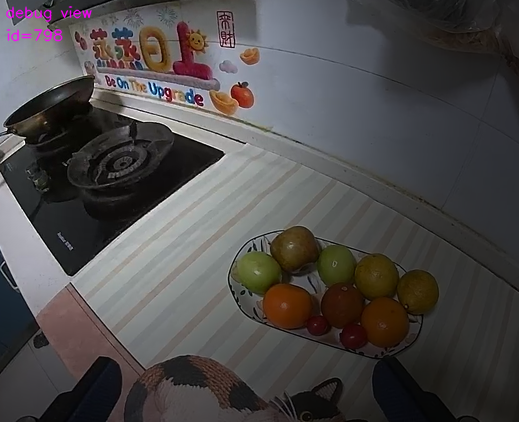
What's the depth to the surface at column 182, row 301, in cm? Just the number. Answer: 41.6
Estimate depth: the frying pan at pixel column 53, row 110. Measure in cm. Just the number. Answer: 67.1
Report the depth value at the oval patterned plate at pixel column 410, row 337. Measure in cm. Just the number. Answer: 34.2
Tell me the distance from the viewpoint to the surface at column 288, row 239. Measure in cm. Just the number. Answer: 40.4
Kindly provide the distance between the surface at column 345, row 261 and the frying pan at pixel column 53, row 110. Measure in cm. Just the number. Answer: 80.8
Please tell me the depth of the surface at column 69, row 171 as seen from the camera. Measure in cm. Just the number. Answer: 58.2
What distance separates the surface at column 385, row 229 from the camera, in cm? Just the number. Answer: 50.8
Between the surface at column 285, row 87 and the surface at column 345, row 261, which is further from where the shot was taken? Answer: surface at column 285, row 87
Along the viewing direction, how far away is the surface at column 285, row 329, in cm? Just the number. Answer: 35.2
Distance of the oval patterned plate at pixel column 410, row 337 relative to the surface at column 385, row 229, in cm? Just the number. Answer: 21.3
